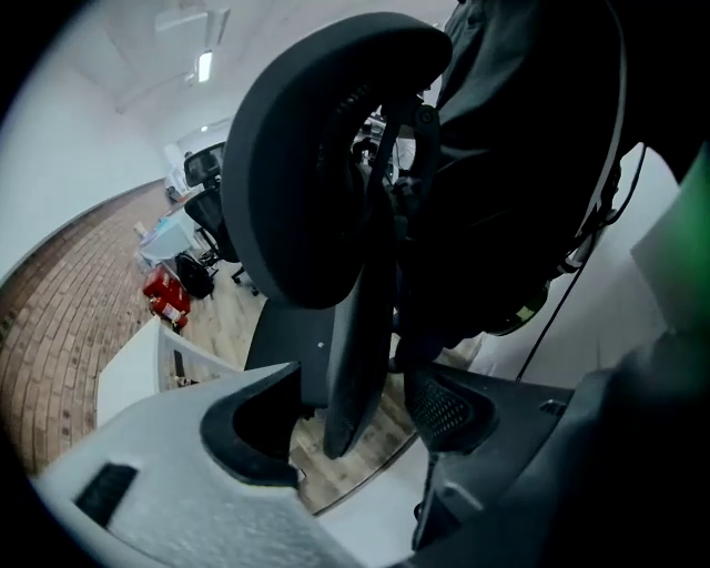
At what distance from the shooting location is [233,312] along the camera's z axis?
134.7cm

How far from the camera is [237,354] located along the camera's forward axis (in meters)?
1.06

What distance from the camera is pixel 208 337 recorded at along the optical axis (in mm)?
1186

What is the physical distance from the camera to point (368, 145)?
0.34m

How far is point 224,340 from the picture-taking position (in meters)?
1.15

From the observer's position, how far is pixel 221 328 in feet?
4.04

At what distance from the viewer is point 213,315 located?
4.431ft

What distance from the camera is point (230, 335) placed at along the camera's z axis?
3.864 ft
